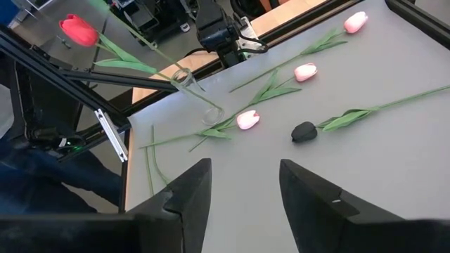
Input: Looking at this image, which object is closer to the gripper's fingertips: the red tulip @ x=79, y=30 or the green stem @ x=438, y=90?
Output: red tulip
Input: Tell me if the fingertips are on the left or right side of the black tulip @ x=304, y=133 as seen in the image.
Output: left
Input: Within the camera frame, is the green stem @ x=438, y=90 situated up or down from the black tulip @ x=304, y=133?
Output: up
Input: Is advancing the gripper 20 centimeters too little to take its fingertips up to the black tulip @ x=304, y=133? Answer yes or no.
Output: Yes.
